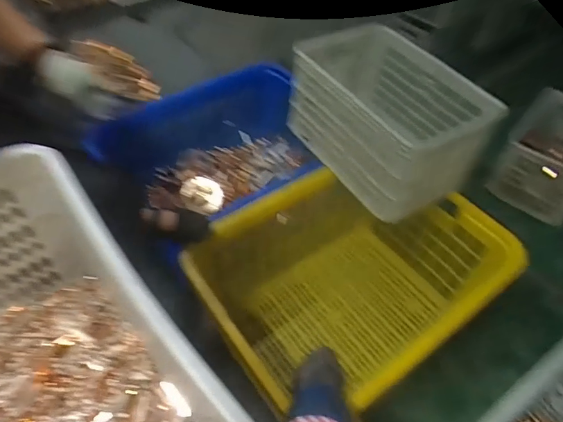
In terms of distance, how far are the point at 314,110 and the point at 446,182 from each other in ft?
1.352

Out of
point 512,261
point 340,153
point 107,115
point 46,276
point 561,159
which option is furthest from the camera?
point 561,159

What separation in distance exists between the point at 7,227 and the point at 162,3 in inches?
42.44

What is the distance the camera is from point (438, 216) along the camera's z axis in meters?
1.302

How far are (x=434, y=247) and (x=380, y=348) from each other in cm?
36.8

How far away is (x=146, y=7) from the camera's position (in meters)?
1.385

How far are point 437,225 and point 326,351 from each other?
2.041 ft

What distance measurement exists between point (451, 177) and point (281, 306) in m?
0.710

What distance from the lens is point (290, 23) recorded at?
2473mm

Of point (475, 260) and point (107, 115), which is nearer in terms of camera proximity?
point (107, 115)

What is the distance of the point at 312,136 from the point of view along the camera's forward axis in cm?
128.1

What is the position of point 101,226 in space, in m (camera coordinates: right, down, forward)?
(-0.198, 0.017, 0.466)

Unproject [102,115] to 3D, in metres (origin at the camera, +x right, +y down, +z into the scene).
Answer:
(-0.330, -0.176, 0.780)

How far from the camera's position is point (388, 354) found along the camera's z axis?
1347 millimetres

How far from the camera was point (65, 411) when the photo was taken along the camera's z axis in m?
0.539

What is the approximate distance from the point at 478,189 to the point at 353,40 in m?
0.838

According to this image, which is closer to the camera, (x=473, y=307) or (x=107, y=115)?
(x=107, y=115)

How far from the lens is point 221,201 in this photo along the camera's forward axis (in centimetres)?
144.9

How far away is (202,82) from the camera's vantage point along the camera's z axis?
1.556 metres

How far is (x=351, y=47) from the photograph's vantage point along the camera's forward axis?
121.3cm

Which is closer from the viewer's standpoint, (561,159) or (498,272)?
(498,272)

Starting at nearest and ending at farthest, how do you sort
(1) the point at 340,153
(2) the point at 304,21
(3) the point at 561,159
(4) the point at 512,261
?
(4) the point at 512,261, (1) the point at 340,153, (3) the point at 561,159, (2) the point at 304,21

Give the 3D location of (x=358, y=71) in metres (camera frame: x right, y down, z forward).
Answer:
(0.230, -0.413, 1.258)
